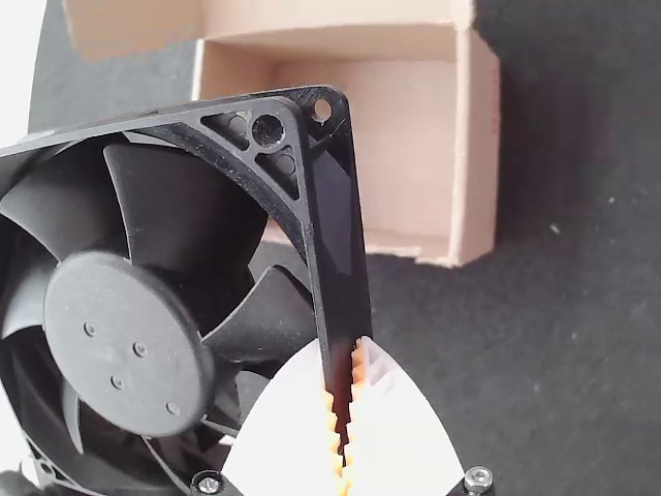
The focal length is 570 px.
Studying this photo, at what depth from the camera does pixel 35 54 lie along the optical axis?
1.894 ft

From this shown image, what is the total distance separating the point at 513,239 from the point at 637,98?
129 mm

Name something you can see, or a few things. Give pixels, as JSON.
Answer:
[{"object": "cooling fan", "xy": [156, 309]}]

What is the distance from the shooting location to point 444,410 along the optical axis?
1.245 ft

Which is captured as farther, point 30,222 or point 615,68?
point 615,68

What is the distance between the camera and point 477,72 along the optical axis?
28.3cm

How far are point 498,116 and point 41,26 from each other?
57.5 centimetres

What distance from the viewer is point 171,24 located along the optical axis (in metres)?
0.316

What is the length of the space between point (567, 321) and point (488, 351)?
0.191 ft

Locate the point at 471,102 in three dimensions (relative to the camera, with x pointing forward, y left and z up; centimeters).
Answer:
(27.5, -6.8, 8.0)

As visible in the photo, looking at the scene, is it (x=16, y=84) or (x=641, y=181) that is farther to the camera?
(x=16, y=84)

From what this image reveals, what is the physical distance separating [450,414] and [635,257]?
167mm

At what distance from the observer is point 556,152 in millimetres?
332

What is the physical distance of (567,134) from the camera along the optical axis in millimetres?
327

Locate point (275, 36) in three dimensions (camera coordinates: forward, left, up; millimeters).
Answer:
(326, 39, 138)

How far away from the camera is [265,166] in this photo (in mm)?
126

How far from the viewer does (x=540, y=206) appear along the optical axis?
340 mm

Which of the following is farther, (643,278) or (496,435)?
(496,435)
